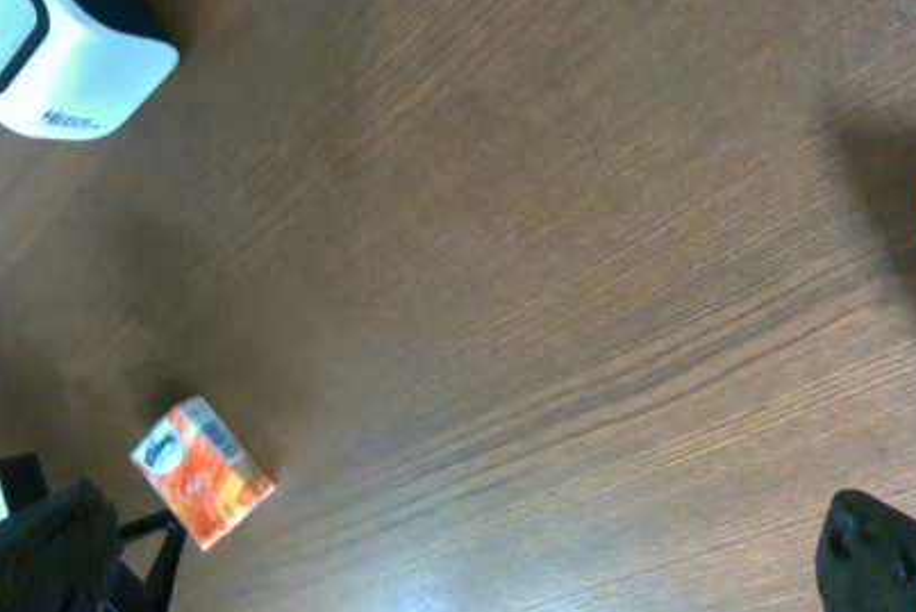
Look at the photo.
[request] How far does the small orange tissue pack lie from the point of view of this shot?
[reply] The camera is 44 cm from the small orange tissue pack.
[request] Estimate the small orange tissue pack's real width, not how big it looks in the image.
[reply] Best guess: 8 cm.
